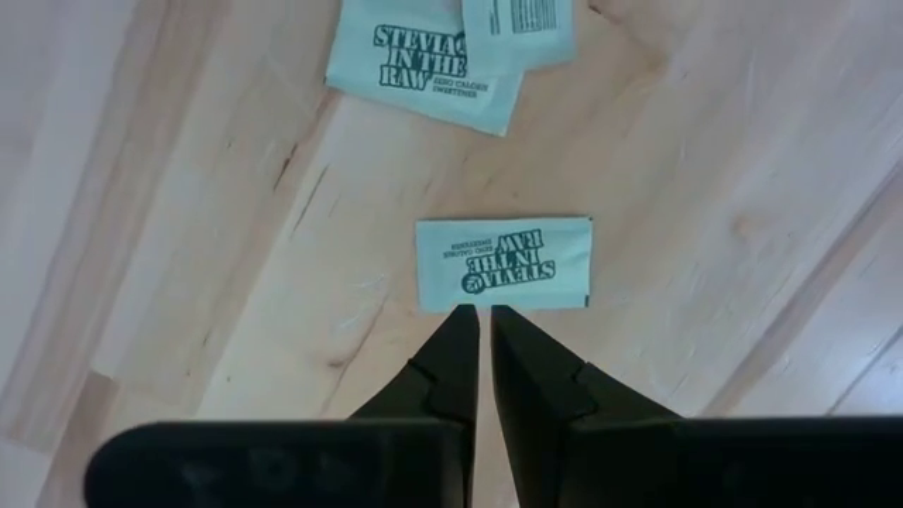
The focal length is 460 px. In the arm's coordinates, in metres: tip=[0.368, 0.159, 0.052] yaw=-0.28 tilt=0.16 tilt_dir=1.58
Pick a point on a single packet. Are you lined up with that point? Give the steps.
Single packet: at (504, 264)
Spot straight below the gripper: (483, 271)
Offset right in the picture ≈ 0.007 m
Offset up in the picture ≈ 0.003 m
Picture right, in the arm's axes = (cos(yaw), sin(yaw)) = (cos(-0.28), sin(-0.28)) = (0.961, -0.276)
Picture up, in the arm's axes = (-sin(yaw), cos(yaw)) = (0.276, 0.961)
Move = offset right × picture right + offset up × picture up = 0.007 × (0.961, -0.276) + 0.003 × (0.276, 0.961) = (0.008, 0.001) m
New position = tip + move = (0.368, 0.159) + (0.008, 0.001) = (0.376, 0.160) m
Length of the move = √(0.008² + 0.001²) = 0.008 m
Lined up (within 0.02 m)? 0.008 < 0.02, so yes
